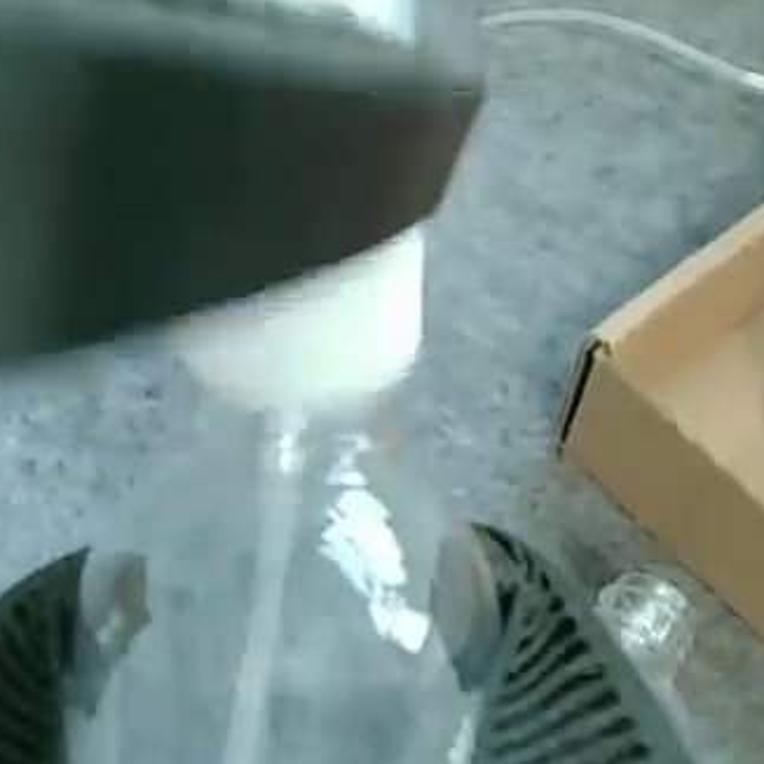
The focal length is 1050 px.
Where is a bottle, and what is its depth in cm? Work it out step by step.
Position in the image: (289, 636)
Edge pixels: (85, 573), (490, 573)
Size in pixels = 490 - 85 = 405 px
Real size ≈ 4.3 cm
Distance from the camera = focal length · real size / size in pixels = 1050 · 4.3 / 405 = 11.1 cm
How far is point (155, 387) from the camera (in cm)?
26.6
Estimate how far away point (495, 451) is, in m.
0.256
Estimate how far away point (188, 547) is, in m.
0.112
